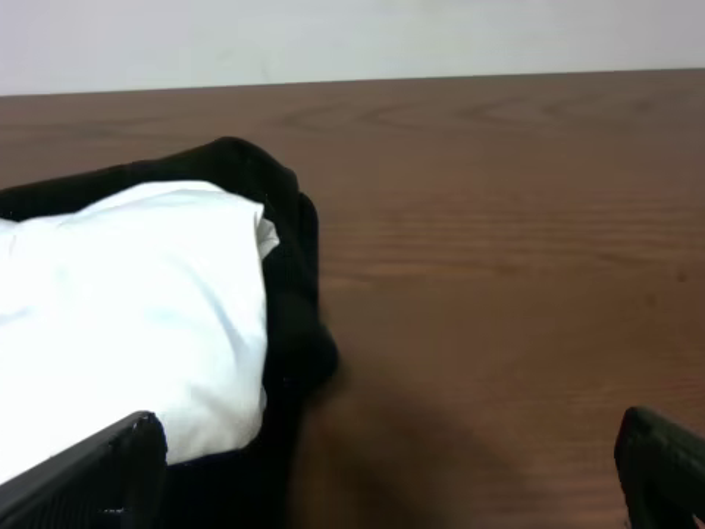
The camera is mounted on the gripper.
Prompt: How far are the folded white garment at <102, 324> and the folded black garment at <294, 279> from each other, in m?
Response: roughly 0.090 m

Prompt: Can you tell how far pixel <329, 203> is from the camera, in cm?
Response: roughly 39.7 cm

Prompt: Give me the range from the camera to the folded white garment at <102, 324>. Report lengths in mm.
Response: roughly 177 mm

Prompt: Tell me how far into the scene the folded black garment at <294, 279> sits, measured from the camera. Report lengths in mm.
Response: roughly 241 mm

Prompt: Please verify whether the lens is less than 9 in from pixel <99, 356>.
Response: yep

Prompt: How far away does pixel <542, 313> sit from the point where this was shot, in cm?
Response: roughly 30.1 cm

